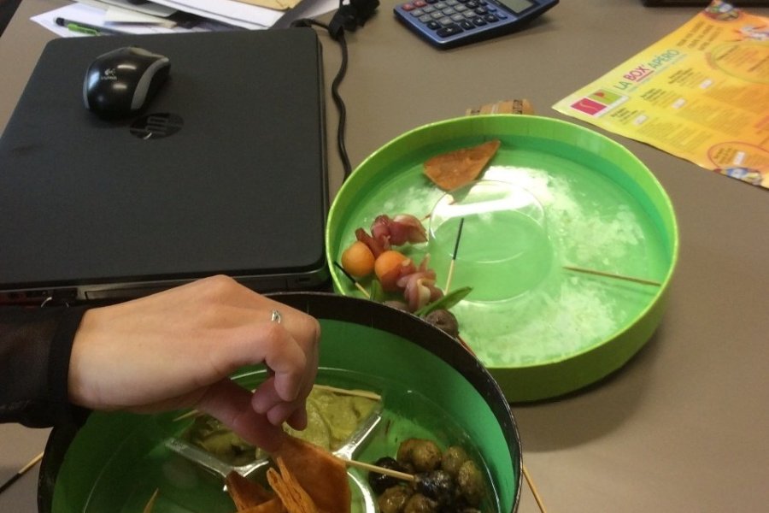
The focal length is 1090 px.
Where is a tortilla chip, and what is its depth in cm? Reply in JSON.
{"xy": [460, 165], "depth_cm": 116.8}
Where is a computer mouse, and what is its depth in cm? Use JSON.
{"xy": [124, 81], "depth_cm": 120.4}
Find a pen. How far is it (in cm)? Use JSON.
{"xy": [86, 27], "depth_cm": 144.8}
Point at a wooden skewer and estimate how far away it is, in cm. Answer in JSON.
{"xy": [613, 275], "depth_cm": 103.8}
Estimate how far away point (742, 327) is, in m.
1.011
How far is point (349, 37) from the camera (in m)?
1.430
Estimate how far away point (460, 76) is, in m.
1.331
